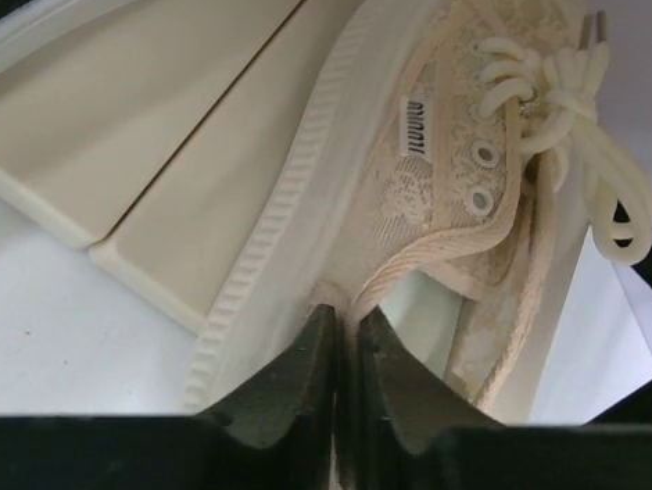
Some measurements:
Query: Depth-wise, the spot at pixel <305, 347> or the spot at pixel <631, 344>: which comes first? Return JSON.
Result: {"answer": "spot at pixel <305, 347>"}
Query: How far off is the spot at pixel <286, 170> from whoever took this picture? Answer in cm. Return JSON.
Result: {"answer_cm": 18.2}
Query: Now determine: the spot at pixel <494, 222> or the spot at pixel <382, 54>, which is farther from the camera? Return JSON.
Result: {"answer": "spot at pixel <382, 54>"}
Query: If I'm looking through this camera, how far away is the spot at pixel <401, 376>? Answer in cm. Return JSON.
Result: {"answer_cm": 9.2}
Query: Distance of the spot at pixel <382, 54> relative to the spot at pixel <494, 222>? Answer in cm. Return JSON.
Result: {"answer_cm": 6.5}
Query: How far from the camera would you say the spot at pixel <50, 170> is? Answer in cm. Return JSON.
Result: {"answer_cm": 16.1}
